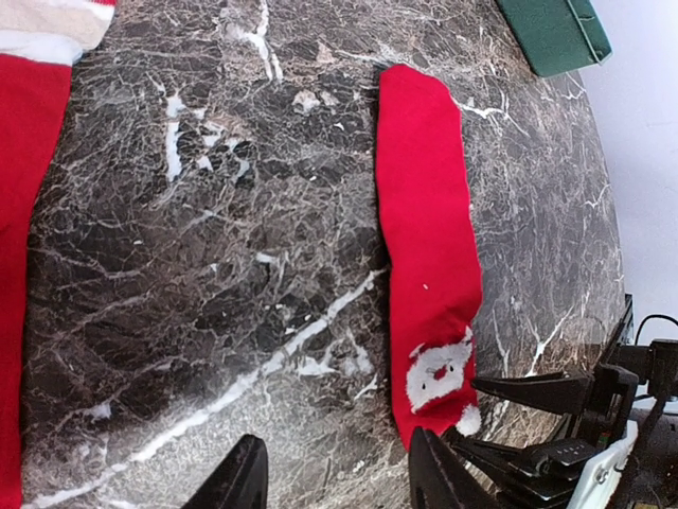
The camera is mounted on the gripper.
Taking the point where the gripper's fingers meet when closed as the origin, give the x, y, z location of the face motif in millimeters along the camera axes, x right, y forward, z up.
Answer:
(60, 110, -16)
